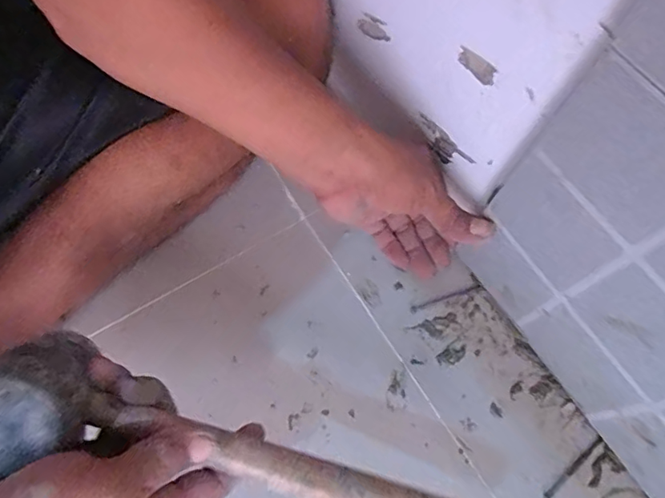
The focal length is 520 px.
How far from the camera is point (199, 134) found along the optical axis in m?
0.38

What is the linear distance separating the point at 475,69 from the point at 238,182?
0.23 m

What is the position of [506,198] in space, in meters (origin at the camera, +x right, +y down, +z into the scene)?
(0.125, -0.037, 0.386)

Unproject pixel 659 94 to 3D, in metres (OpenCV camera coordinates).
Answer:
(0.148, -0.071, 0.244)

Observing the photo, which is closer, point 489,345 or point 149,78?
point 149,78

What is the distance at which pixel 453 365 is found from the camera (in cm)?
44.9

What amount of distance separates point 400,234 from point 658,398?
0.22 meters

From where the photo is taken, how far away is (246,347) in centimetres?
44.1

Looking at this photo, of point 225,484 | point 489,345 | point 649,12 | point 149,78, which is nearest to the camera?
point 649,12

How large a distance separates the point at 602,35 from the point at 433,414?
296 mm

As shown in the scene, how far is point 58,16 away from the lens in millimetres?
319

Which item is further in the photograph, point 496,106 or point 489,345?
point 489,345

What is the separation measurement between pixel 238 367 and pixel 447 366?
0.17 metres

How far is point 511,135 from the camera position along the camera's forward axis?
36.3cm

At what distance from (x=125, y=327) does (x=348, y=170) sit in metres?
0.22

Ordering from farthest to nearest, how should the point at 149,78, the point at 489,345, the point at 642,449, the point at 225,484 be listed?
the point at 489,345, the point at 642,449, the point at 149,78, the point at 225,484

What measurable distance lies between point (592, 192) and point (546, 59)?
8.1cm

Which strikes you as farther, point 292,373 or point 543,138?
point 292,373

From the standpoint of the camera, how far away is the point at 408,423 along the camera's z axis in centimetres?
42.7

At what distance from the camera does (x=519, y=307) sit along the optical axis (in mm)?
439

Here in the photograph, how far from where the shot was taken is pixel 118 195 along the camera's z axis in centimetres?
37.9

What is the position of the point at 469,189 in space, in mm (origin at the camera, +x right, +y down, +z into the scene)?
(112, -50, 437)

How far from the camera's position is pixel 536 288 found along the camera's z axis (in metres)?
0.40
